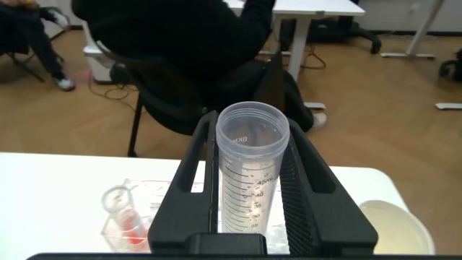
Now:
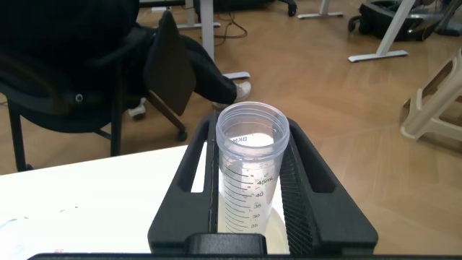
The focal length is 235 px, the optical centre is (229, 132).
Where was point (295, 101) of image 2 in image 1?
[370, 140]
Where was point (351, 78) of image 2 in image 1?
[436, 126]
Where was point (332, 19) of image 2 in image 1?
[420, 61]
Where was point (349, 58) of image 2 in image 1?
[437, 104]
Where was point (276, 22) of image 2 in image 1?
[356, 57]
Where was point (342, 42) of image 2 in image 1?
[430, 87]
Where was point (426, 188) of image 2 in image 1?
out of view
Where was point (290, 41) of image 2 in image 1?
[370, 79]
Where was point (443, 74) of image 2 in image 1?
out of view
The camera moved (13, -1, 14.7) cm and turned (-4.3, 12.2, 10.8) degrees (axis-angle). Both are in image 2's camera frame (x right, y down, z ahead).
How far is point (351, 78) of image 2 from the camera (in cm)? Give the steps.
Match in image 1: (436, 126)
Lens distortion: small
With the camera's turn undone = (436, 126) rotated by (4.3, -12.2, -10.8) degrees = (356, 81)
Disparity in x = 356 - 351 = 5 px, too small to triangulate
Estimated depth ≈ 172.5 cm
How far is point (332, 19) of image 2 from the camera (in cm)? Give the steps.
Match in image 1: (420, 61)
Lens distortion: small
With the camera's turn undone = (420, 61) rotated by (4.3, -12.2, -10.8) degrees = (337, 25)
Disparity in y = 25 - 19 = 6 px, too small to triangulate
Estimated depth ≈ 247.4 cm
